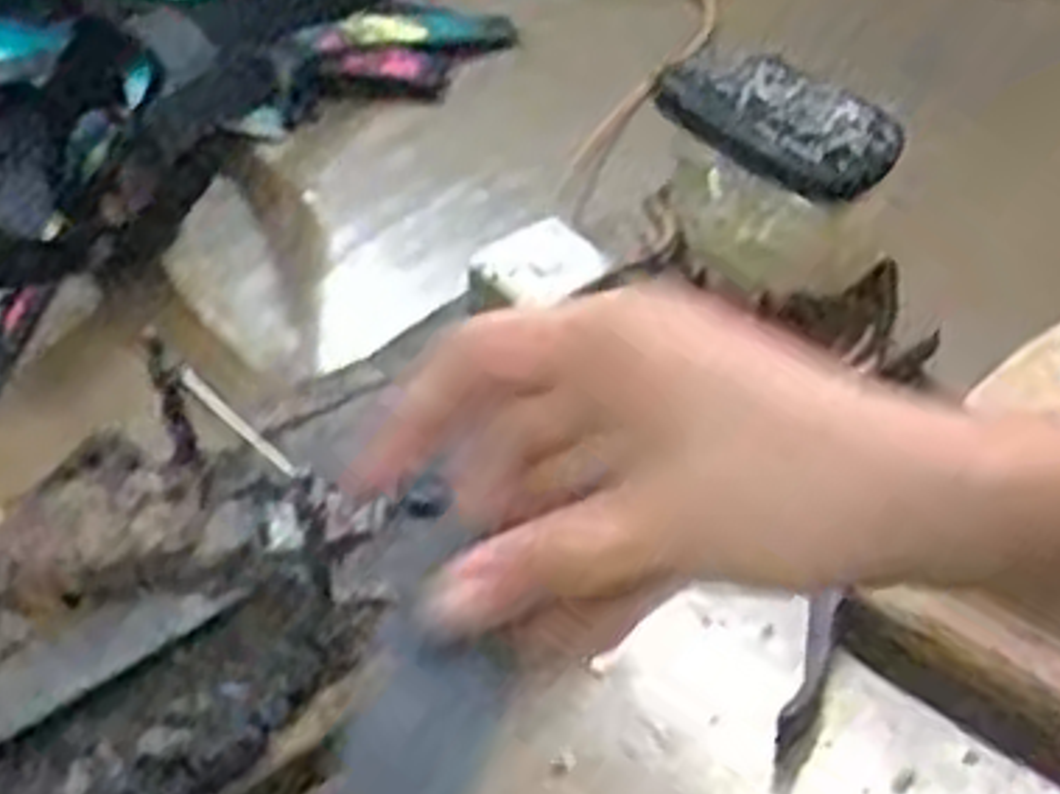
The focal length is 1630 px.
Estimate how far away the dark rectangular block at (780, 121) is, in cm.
63.1
